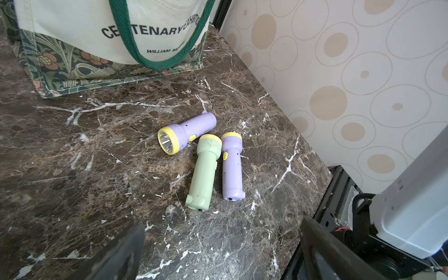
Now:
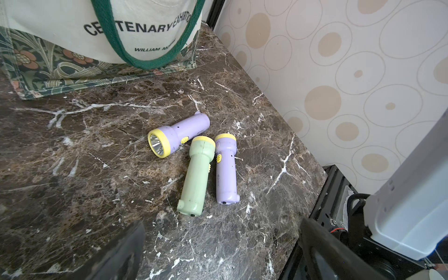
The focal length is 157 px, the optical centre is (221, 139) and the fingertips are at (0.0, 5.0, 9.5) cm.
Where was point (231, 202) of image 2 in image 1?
[236, 199]
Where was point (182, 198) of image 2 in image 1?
[190, 193]
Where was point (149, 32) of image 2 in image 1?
[161, 34]
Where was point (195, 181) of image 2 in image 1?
[202, 178]
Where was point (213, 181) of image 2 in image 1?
[219, 178]
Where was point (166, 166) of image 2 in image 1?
[175, 162]
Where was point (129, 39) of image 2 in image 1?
[143, 41]
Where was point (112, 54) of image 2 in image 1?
[126, 56]
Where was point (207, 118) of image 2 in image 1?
[213, 117]
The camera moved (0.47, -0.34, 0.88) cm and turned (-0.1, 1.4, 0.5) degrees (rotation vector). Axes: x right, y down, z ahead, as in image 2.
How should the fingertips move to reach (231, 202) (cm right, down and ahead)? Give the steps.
In image 1: (236, 199)
Lens distortion: small
With the camera's turn undone = (236, 199) rotated by (0.1, -1.4, -0.5) degrees = (233, 198)
Parallax in y = 198 - 202 = -4 px, too small to triangulate
Estimated depth ~ 26.1 cm
Right of the camera ~ 1.5 cm
Down from the camera ~ 9.8 cm
From the fingertips = (right, down, depth) - fingertips = (1.5, 9.8, 26.1) - (0.0, 5.0, 9.5) = (1.5, 4.8, 16.6) cm
Would the fingertips close on that exact spot? no
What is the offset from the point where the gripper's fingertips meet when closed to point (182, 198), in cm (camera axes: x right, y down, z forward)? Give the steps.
In image 1: (190, 193)
Lens distortion: small
With the camera's turn undone = (190, 193) rotated by (0.1, -1.4, -0.5) degrees = (186, 193)
Parallax in y = 193 - 198 = -5 px, too small to triangulate
Estimated depth ~ 23.0 cm
Right of the camera ~ -5.8 cm
Down from the camera ~ 8.0 cm
From the fingertips = (right, down, depth) - fingertips = (-5.8, 8.0, 23.0) - (0.0, 5.0, 9.5) = (-5.8, 3.0, 13.5) cm
Would the fingertips close on that exact spot? no
